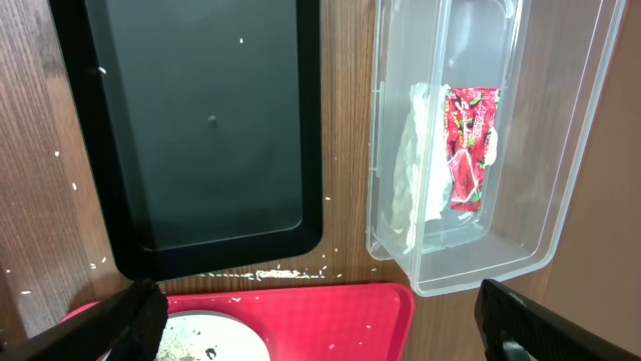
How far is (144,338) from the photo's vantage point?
0.086 meters

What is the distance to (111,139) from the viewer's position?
0.901ft

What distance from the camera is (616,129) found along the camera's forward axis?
445 millimetres

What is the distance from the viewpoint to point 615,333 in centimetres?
46.7

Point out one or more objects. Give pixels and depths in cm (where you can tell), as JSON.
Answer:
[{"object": "black tray", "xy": [201, 120], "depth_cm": 29.4}, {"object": "napkin", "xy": [416, 170], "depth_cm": 29.4}, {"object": "red wrapper", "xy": [466, 145], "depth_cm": 34.4}, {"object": "clear tub", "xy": [381, 150]}]

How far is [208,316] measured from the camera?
1.146 ft

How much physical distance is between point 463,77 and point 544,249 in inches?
8.38

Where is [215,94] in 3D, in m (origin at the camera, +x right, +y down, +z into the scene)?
(-0.095, -0.078, 0.291)

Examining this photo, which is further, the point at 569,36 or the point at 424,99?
the point at 569,36

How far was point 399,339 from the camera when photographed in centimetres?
45.6

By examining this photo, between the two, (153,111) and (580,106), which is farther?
(580,106)

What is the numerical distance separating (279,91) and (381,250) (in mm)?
228

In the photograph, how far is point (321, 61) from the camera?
31.4cm

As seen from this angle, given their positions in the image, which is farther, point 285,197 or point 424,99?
point 285,197

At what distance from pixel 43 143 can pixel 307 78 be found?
231mm

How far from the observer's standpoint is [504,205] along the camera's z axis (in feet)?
1.392

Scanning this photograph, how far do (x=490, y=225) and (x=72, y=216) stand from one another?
479 mm

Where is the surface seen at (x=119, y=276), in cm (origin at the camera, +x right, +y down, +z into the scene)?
(-19.7, 9.3, 31.5)
